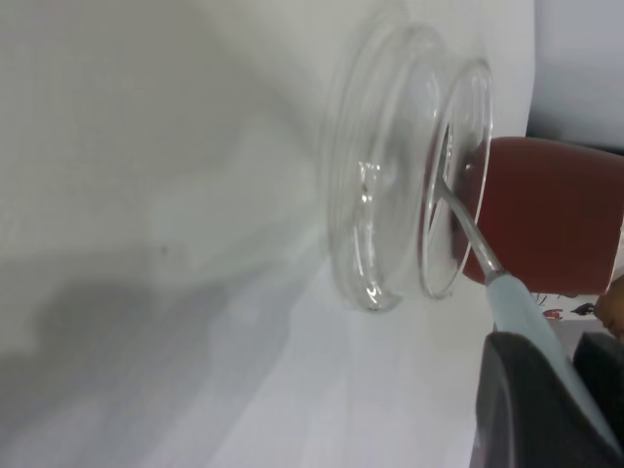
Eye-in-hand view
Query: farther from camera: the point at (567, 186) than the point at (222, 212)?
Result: yes
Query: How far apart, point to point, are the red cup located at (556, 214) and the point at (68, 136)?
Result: about 28.4 cm
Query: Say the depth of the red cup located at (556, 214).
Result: about 31.7 cm
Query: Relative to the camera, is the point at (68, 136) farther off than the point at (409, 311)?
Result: no
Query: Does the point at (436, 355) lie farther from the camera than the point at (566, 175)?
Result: yes
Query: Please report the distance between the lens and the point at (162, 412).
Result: about 11.5 cm
